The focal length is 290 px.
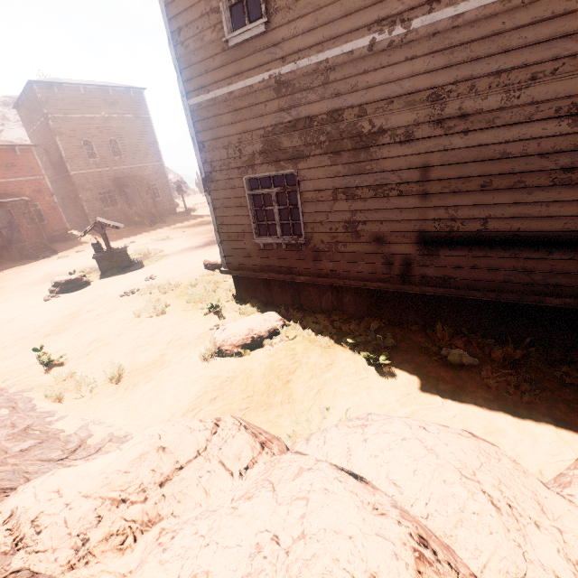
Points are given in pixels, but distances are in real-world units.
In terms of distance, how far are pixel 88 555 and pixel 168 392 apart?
11.6 feet

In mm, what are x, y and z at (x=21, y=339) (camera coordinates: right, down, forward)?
(-7644, 1431, 8250)

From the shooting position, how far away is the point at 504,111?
3.98m

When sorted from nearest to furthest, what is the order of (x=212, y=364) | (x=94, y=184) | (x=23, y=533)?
(x=23, y=533), (x=212, y=364), (x=94, y=184)

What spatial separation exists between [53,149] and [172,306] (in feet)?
79.8

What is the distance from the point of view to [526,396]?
405 cm

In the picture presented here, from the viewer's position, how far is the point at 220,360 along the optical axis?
5.93 m

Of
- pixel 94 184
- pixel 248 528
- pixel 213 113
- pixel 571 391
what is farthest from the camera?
pixel 94 184

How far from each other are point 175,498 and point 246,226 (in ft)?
19.3

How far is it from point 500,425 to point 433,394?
2.80ft

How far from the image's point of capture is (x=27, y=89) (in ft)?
71.6

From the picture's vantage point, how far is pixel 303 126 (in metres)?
5.44

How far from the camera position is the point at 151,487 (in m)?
2.18

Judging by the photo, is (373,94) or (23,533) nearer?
(23,533)

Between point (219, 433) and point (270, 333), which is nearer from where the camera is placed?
point (219, 433)

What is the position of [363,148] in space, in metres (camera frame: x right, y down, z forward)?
(1.31, -2.46, 5.07)

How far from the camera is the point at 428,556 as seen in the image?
1.50 metres

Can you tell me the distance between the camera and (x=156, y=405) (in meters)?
5.03

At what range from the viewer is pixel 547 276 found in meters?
4.49

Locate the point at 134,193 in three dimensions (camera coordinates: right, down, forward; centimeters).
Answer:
(-1733, -1066, 3234)

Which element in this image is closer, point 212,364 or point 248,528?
point 248,528

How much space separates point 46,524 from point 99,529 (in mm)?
379

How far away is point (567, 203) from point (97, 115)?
1210 inches
